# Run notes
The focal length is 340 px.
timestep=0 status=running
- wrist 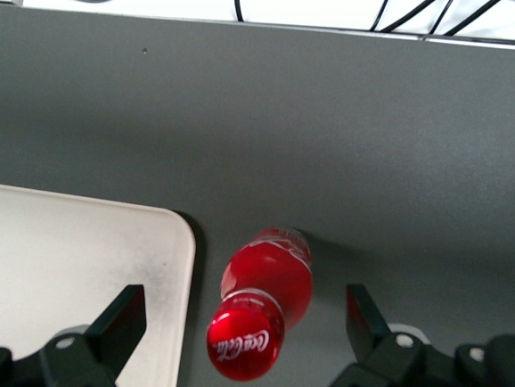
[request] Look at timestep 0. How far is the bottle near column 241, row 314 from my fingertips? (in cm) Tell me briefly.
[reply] 3 cm, roughly.
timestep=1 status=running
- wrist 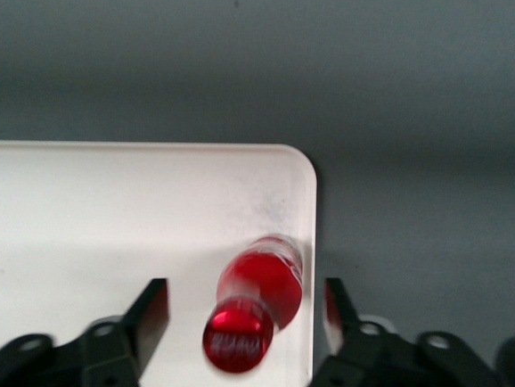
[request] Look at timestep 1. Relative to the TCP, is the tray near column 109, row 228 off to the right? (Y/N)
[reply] N
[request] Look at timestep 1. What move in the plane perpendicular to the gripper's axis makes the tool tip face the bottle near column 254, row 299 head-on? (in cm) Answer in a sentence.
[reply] Move 1 cm right and 1 cm down.
